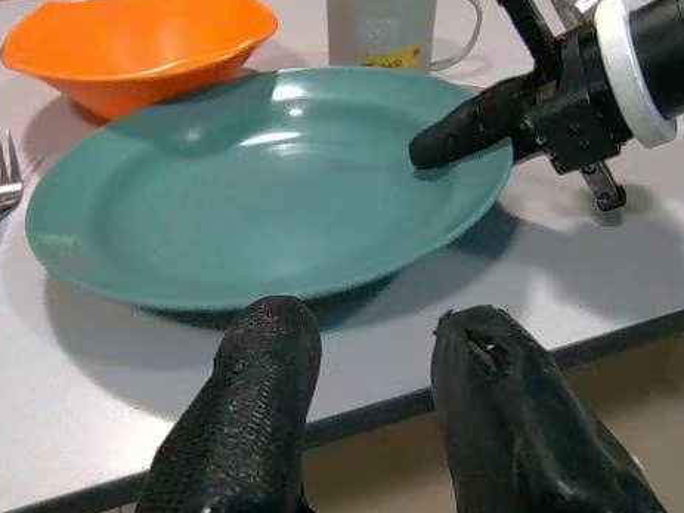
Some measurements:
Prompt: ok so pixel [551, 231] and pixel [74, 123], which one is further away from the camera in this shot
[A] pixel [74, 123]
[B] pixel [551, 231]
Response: [A] pixel [74, 123]

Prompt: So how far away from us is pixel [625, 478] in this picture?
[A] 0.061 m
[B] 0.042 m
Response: [A] 0.061 m

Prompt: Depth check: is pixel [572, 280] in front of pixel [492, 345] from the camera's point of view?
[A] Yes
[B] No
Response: [B] No

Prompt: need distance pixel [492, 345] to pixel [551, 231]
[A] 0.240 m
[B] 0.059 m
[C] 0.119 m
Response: [A] 0.240 m

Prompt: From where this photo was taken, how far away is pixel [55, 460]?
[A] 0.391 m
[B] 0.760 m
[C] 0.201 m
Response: [C] 0.201 m

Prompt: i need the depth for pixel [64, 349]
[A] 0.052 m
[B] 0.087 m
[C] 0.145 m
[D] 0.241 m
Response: [D] 0.241 m

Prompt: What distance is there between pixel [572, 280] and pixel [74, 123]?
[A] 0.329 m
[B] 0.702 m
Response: [A] 0.329 m

